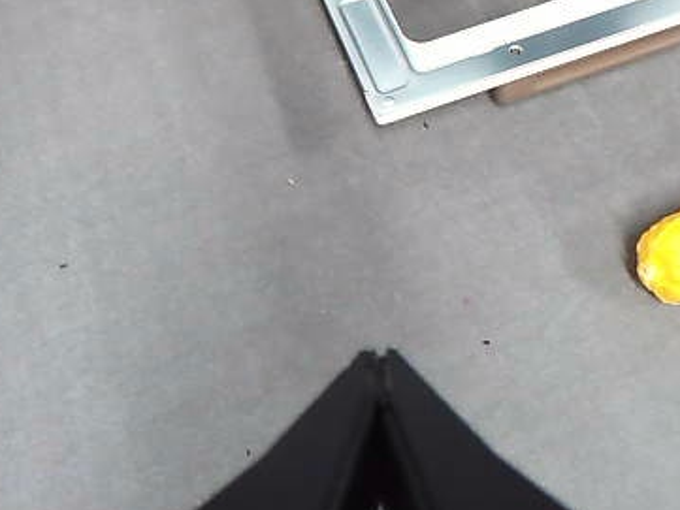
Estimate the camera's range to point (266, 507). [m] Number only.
0.087
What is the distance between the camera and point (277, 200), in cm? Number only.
48.4
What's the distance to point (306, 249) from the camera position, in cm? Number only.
47.1
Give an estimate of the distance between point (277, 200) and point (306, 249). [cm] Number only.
3.5
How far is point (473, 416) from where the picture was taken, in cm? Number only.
42.9
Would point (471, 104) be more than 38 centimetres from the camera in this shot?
Yes
